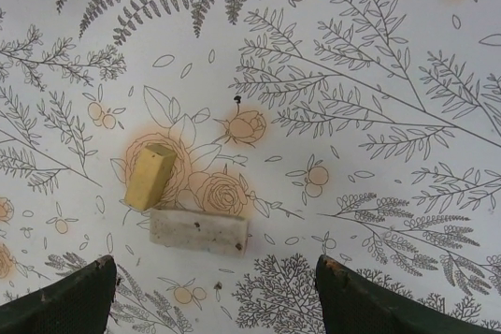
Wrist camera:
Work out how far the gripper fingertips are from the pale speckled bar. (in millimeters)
About 52 mm.

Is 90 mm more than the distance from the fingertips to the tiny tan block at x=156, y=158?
Yes.

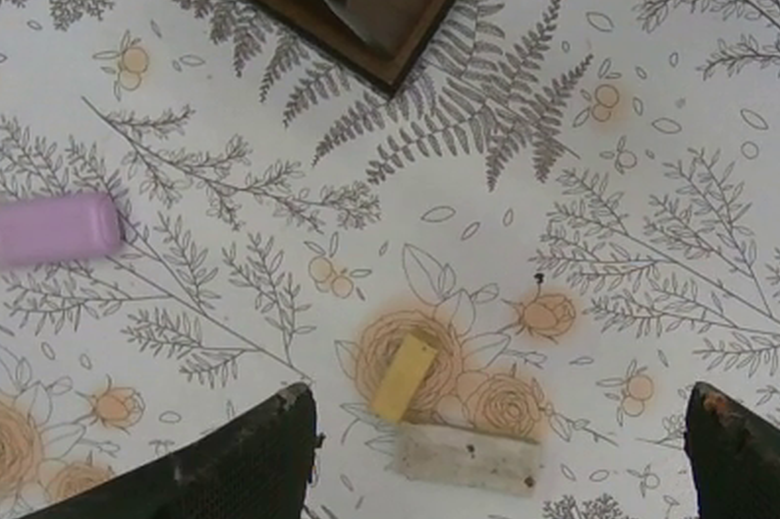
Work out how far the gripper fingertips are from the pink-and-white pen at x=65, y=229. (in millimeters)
About 209 mm.

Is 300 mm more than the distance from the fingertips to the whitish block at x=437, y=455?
Yes.

